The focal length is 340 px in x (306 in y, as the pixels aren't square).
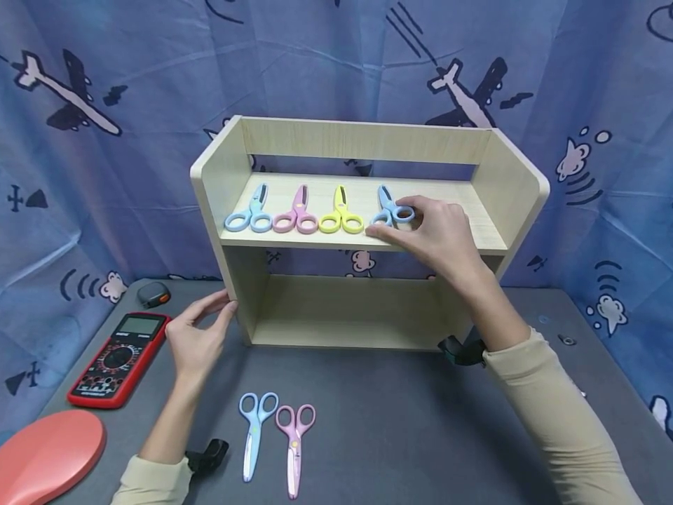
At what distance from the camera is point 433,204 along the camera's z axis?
39.8cm

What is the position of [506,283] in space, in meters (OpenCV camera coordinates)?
(0.389, 0.080, 0.753)

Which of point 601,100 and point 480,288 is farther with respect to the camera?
point 601,100

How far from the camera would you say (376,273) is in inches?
30.69

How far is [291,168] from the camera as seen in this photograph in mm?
607

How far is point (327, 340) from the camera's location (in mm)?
635

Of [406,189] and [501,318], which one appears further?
[406,189]

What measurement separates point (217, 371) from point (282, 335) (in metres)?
0.130

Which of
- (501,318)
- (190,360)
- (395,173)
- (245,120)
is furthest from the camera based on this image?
(395,173)

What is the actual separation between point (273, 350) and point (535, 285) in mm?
613

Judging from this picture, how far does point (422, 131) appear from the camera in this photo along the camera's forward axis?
0.520 meters

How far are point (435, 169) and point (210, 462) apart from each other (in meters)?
0.613

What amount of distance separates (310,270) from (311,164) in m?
0.278

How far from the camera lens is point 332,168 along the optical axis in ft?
2.037

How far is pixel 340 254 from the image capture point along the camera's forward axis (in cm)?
74.2

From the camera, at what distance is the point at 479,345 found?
39.6 centimetres

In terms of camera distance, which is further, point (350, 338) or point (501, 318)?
point (350, 338)

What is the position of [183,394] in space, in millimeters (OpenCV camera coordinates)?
(-198, 205, 444)

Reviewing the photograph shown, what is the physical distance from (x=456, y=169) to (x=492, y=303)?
0.341 metres

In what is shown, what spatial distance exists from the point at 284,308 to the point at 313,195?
294 mm

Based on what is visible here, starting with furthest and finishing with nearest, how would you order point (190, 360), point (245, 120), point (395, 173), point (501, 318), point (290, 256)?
point (290, 256), point (395, 173), point (245, 120), point (190, 360), point (501, 318)

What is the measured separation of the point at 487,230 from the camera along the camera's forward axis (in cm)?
46.1

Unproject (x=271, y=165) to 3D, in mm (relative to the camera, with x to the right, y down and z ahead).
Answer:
(-116, -172, 604)
